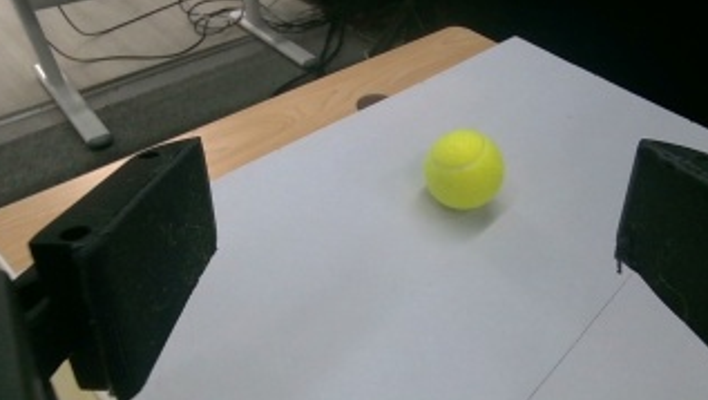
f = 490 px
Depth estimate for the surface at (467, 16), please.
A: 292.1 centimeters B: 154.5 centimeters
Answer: B
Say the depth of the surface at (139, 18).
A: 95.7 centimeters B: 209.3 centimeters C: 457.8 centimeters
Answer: B
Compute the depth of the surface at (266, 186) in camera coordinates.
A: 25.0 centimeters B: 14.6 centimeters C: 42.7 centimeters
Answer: C
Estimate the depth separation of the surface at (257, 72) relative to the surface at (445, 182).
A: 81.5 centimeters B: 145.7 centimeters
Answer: B
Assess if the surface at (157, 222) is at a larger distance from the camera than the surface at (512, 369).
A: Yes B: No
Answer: B
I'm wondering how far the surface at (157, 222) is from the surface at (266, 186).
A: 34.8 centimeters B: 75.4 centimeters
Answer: A
